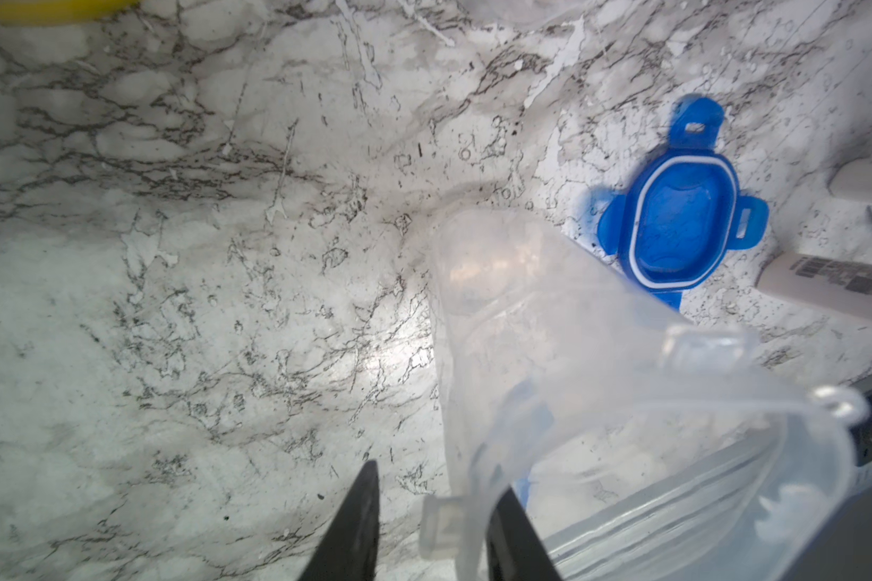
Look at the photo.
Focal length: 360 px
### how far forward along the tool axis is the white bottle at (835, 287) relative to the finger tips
Approx. 13 cm.

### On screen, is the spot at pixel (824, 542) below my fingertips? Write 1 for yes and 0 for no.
1.

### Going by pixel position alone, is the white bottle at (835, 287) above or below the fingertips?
Above.

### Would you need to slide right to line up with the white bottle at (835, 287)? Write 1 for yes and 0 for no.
1

